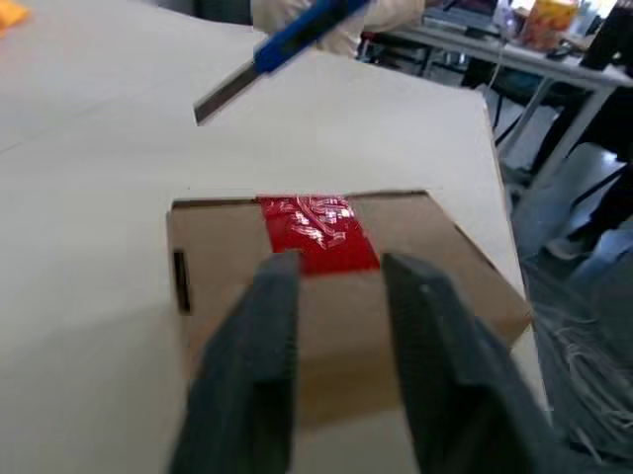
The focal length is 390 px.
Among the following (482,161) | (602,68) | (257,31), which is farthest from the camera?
(602,68)

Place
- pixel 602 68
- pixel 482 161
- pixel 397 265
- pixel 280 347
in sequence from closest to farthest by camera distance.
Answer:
pixel 280 347 → pixel 397 265 → pixel 482 161 → pixel 602 68

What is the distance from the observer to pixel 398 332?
86 mm

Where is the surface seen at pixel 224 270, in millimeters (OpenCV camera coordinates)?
(-33, 11, 139)

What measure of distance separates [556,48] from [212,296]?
4.610 feet

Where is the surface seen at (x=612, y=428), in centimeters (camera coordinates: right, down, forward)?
(68.9, 44.2, 89.2)

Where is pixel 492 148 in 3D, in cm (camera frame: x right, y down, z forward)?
(18.9, -9.7, 41.6)

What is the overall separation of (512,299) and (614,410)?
3.508 feet

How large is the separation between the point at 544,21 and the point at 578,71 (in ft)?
0.623

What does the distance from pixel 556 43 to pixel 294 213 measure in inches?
53.95

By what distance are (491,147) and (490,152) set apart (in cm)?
1.7

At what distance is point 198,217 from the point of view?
0.525 feet

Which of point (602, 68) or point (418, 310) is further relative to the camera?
point (602, 68)

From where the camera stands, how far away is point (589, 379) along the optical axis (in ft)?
3.177

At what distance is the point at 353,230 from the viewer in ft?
0.547

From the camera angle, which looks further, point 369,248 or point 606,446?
point 606,446

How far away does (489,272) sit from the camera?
0.533 ft

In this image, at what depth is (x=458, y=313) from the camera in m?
0.068

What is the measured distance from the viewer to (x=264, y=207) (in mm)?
169

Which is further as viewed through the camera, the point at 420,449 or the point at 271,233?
the point at 271,233

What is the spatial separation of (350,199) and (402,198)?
2.7 cm

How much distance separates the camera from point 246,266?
14.2 centimetres

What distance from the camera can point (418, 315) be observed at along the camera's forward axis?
7.4 centimetres
